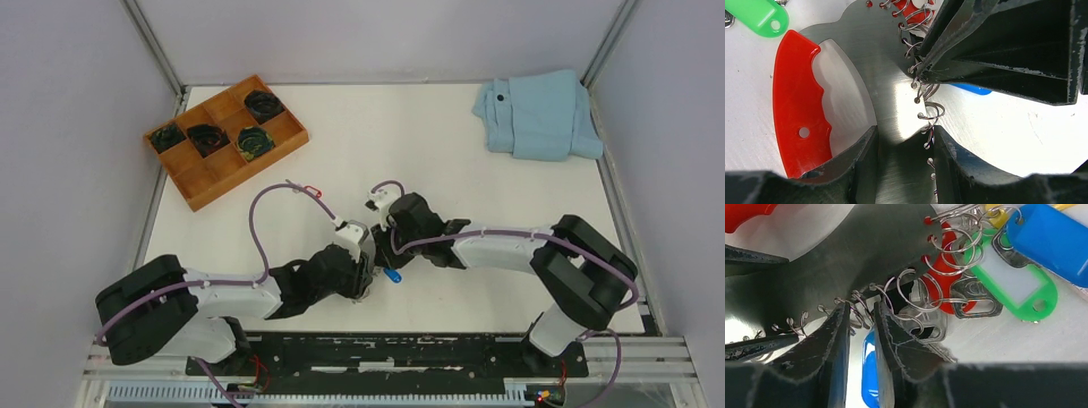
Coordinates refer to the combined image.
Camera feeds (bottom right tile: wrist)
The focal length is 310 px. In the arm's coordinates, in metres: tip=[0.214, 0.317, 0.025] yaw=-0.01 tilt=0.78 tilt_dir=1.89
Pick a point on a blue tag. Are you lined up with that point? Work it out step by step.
Blue tag: at (868, 371)
Where the gripper would land if lowered vertically: (866, 304)
Gap right in the picture ~ -0.003 m
Gap up in the picture ~ -0.041 m
Picture right, in the arm's axes = (cos(yaw), sin(yaw)) = (cos(-0.01), sin(-0.01)) = (1.000, -0.010)
Picture up, in the arm's axes = (-sin(yaw), cos(yaw)) = (0.010, 1.000)
Move = gap right * picture right + gap up * picture up = -0.003 * (1.000, -0.010) + (-0.041) * (0.010, 1.000) = (-0.003, -0.041) m
Goal = tip + move = (0.214, 0.317) + (-0.003, -0.041) = (0.211, 0.276) m
Distance to move = sqrt((-0.003)**2 + (-0.041)**2) = 0.041 m
Lined up (within 0.02 m)? 0.041 >= 0.02, so no
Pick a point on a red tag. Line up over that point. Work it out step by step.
Red tag: at (949, 283)
Where the gripper would land if lowered vertically: (866, 304)
Gap right in the picture ~ 0.040 m
Gap up in the picture ~ 0.012 m
Picture right, in the arm's axes = (cos(yaw), sin(yaw)) = (cos(-0.01), sin(-0.01)) = (1.000, -0.010)
Picture up, in the arm's axes = (-sin(yaw), cos(yaw)) = (0.010, 1.000)
Move = gap right * picture right + gap up * picture up = 0.040 * (1.000, -0.010) + 0.012 * (0.010, 1.000) = (0.040, 0.012) m
Goal = tip + move = (0.214, 0.317) + (0.040, 0.012) = (0.254, 0.329) m
Distance to move = sqrt(0.040**2 + 0.012**2) = 0.042 m
Lined up before moving (within 0.02 m)? 0.042 >= 0.02, so no
